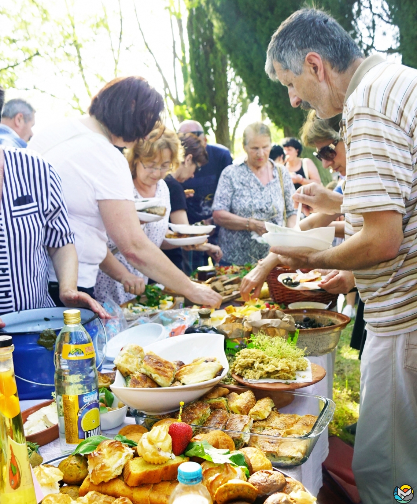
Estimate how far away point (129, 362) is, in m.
1.341
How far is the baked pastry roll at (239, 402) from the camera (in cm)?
132.3
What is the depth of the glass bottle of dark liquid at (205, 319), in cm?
175.3
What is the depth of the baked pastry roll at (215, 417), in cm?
119.8
